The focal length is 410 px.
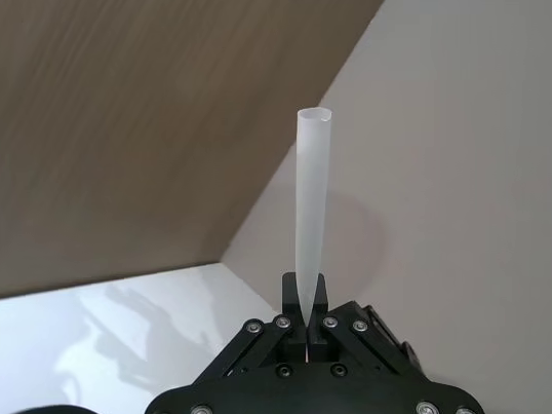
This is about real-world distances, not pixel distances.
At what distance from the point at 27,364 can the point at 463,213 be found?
1.934 feet

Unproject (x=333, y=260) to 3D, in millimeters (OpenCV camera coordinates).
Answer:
(104, 95, 723)

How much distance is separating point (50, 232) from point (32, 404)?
0.534ft

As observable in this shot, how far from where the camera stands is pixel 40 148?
351mm

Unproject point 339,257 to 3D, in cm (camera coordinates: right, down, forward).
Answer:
(11.3, 8.9, 72.0)

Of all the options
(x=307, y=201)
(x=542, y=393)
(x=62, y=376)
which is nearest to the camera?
(x=307, y=201)

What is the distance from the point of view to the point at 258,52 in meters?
0.508

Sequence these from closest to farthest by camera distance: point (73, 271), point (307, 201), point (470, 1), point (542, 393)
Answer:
1. point (307, 201)
2. point (73, 271)
3. point (542, 393)
4. point (470, 1)

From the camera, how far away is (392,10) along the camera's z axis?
0.676 meters

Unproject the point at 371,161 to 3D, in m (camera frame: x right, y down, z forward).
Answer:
(0.166, -0.078, 0.693)

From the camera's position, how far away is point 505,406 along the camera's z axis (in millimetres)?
593

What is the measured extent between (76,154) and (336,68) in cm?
47.8

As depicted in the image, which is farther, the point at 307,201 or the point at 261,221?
the point at 261,221

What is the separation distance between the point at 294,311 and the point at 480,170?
1.840 ft

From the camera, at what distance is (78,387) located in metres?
0.376

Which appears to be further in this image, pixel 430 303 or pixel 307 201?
pixel 430 303

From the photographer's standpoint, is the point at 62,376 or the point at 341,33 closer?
the point at 62,376

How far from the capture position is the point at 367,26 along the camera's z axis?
69.7cm

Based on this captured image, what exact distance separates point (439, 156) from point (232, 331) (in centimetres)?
42.9

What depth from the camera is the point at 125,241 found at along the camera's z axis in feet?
1.764

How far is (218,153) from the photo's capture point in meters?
0.579

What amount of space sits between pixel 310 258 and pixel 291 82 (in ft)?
1.690

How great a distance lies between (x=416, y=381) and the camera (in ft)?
0.377
